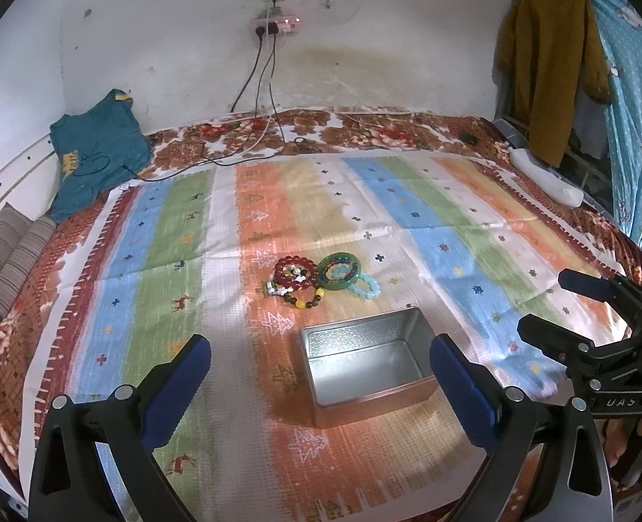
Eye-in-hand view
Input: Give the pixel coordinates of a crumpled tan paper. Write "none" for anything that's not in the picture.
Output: none
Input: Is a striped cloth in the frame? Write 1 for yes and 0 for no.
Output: 1
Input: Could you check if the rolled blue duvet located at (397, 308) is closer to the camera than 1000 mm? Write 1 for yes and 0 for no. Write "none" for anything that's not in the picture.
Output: none
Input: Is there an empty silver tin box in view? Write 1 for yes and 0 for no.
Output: 1
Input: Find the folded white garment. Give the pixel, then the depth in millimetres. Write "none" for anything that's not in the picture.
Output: none
